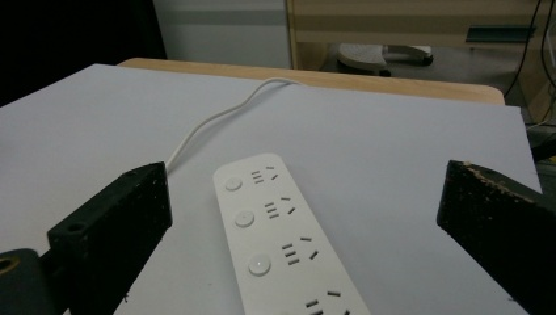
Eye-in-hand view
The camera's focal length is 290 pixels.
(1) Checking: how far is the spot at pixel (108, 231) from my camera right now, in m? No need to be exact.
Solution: The camera is 0.07 metres from the spot at pixel (108, 231).
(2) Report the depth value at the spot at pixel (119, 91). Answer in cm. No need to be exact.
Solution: Maybe 53 centimetres.
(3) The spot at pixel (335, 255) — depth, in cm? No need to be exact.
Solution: Depth: 19 centimetres.
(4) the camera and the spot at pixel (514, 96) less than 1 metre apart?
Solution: no
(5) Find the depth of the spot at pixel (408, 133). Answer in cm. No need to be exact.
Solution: Approximately 33 centimetres.
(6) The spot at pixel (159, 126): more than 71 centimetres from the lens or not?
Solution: no
